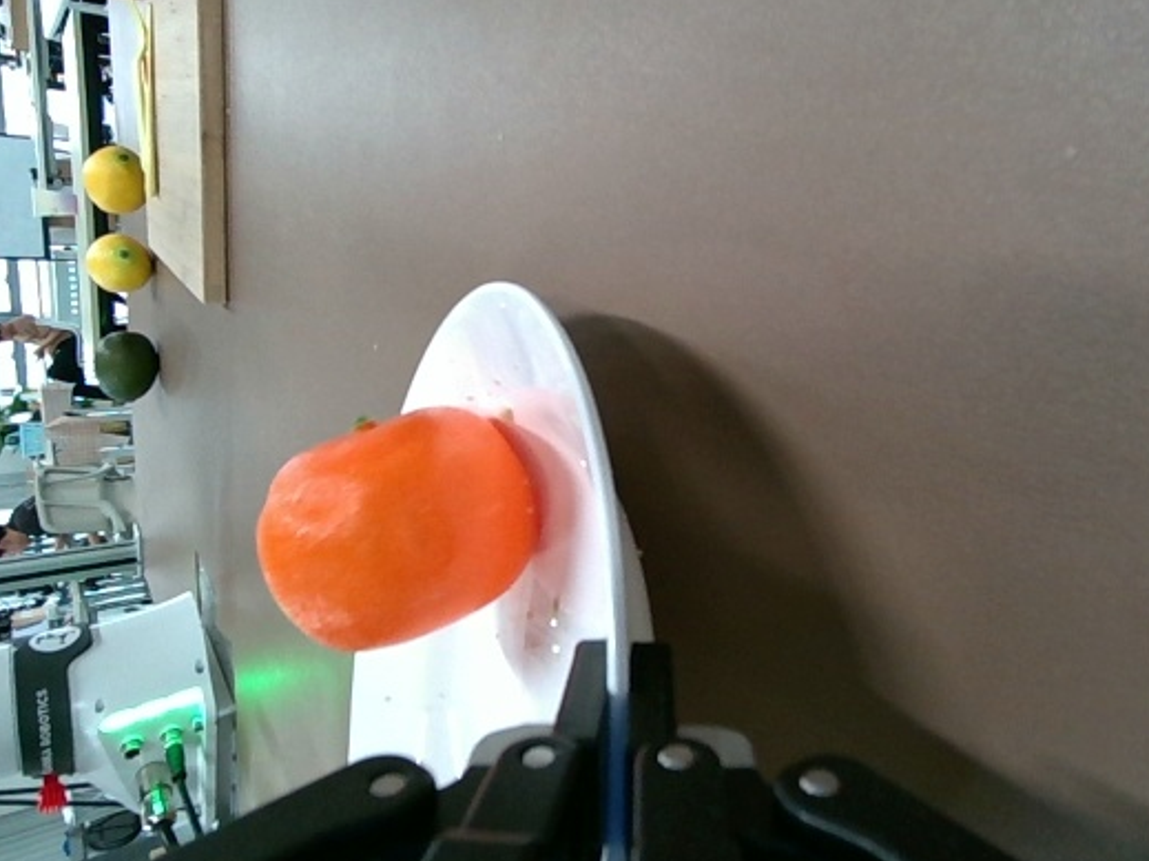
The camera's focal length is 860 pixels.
<question>From this photo, how wide is the orange in millimeters?</question>
<answer>70 millimetres</answer>
<question>Depth of the plate from the viewer in millimeters?</question>
<answer>245 millimetres</answer>
